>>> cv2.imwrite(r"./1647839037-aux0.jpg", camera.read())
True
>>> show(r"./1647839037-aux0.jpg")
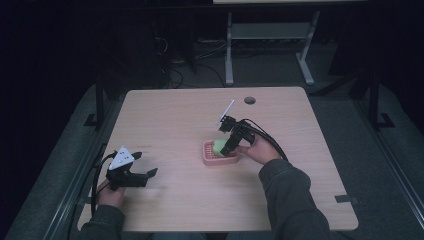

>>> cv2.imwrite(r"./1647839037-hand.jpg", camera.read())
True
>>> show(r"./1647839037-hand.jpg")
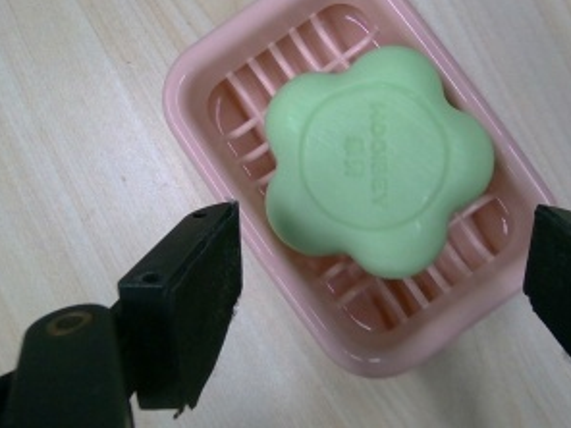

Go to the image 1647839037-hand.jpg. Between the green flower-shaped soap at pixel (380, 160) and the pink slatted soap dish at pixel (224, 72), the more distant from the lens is the pink slatted soap dish.
